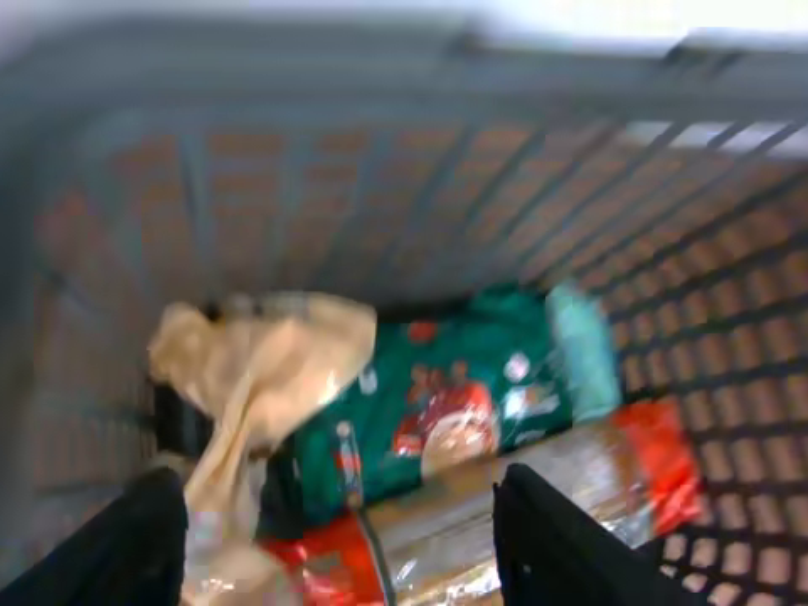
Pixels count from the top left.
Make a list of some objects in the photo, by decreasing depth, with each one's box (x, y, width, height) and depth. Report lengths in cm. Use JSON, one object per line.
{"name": "red clear plastic package", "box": [264, 399, 436, 207], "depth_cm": 34.9}
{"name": "green snack bag", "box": [293, 290, 279, 234], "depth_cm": 32.2}
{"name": "crumpled beige paper", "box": [148, 293, 227, 268], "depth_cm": 31.3}

